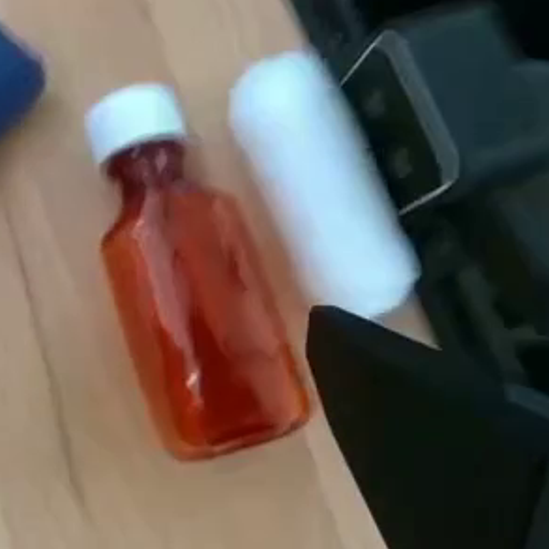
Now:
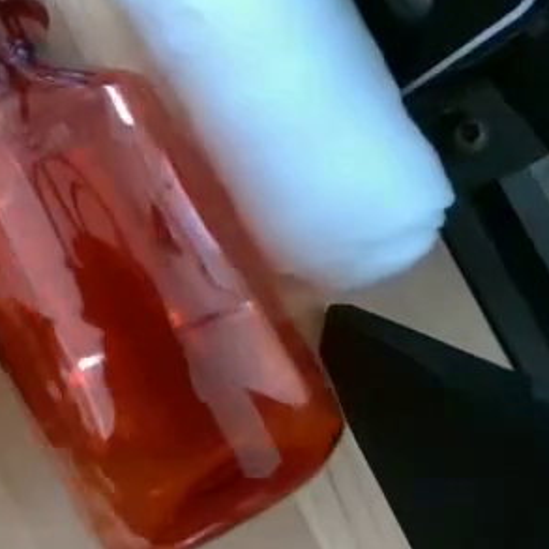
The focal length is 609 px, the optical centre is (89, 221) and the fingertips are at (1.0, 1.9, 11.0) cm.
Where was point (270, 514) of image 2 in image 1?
[273, 443]
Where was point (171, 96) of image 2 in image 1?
[258, 203]
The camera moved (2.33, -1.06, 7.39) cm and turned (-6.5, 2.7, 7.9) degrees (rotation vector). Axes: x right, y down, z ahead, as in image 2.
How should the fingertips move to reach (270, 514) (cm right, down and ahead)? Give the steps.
Match in image 1: (273, 443)
Lens distortion: small
Corrected for the turn = (273, 443) rotated by (6.5, -2.7, -7.9) degrees = (260, 341)
Shift in y = 341 - 514 = -173 px
Pixels from centre = 341 - 221 = 120 px
Depth = (focal length * move down - pixels from centre * move ahead) / shift = (609 * (-1.06) - 120 * 7.39) / (-173) = (-645.54 - 886.8) / (-173) = -1532.34 / (-173) = 8.9 cm
Right of the camera = (x - centre x) * depth / focal length = (270 - 89) * 8.9 / 609 = 2.6 cm
Down from the camera = (y - centre y) * depth / focal length = (514 - 221) * 8.9 / 609 = 4.3 cm
From the fingertips = (right, down, depth) - fingertips = (2.6, 4.3, 8.9) - (1.0, 1.9, 11.0) = (1.6, 2.4, -2.1) cm
Would the fingertips close on that exact spot? maybe
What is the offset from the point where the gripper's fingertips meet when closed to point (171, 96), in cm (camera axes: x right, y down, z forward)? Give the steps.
Match in image 1: (258, 203)
Lens distortion: small
Corrected for the turn = (258, 203) rotated by (6.5, -2.7, -7.9) degrees = (221, 113)
Shift in x = 221 - 171 = 50 px
Pixels from centre = 221 - 89 = 132 px
Depth = (focal length * move right - pixels from centre * move ahead) / shift = (609 * 2.33 - 132 * 7.39) / 50 = (1418.97 - 975.48) / 50 = 443.49 / 50 = 8.9 cm
Right of the camera = (x - centre x) * depth / focal length = (171 - 89) * 8.9 / 609 = 1.2 cm
Down from the camera = (y - centre y) * depth / focal length = (96 - 221) * 8.9 / 609 = -1.8 cm
From the fingertips = (right, down, depth) - fingertips = (1.2, -1.8, 8.9) - (1.0, 1.9, 11.0) = (0.2, -3.7, -2.1) cm
Would the fingertips close on that exact spot? no
